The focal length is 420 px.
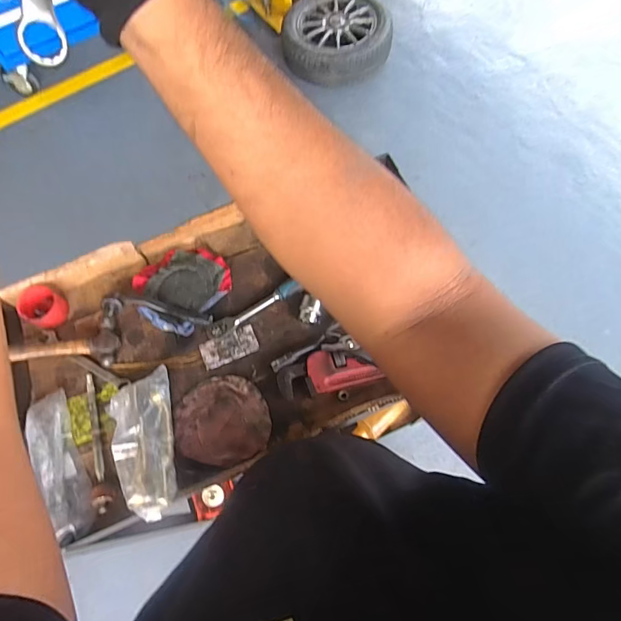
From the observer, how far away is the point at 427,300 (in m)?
0.26

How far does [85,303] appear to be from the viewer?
2.693 feet

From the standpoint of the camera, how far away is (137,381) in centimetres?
73.1

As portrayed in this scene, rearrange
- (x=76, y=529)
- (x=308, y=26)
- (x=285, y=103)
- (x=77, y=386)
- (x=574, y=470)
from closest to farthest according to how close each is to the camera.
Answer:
(x=574, y=470)
(x=285, y=103)
(x=76, y=529)
(x=77, y=386)
(x=308, y=26)

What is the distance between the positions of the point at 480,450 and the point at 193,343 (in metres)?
0.62

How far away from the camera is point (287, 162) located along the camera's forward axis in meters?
0.24

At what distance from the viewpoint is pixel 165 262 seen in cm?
82.6

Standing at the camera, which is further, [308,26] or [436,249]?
[308,26]

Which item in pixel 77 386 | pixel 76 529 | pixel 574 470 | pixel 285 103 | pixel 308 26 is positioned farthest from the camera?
pixel 308 26

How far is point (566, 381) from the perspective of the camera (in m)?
0.21

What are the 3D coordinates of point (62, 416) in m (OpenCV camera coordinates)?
(-0.418, 0.180, 0.718)

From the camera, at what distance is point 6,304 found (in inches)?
30.38

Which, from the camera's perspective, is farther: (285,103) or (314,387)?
(314,387)

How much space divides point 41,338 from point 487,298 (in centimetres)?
81.1

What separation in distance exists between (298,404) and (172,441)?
0.21 meters

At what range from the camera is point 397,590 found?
224 millimetres

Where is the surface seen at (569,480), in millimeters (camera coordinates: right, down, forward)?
(120, 79, 190)

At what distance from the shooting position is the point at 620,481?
179 mm

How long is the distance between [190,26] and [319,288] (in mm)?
156

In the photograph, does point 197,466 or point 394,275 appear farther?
point 197,466

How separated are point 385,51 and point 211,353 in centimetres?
206.6

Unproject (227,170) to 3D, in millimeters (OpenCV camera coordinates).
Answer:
(-49, -83, 254)

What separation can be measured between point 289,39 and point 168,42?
2.34 m
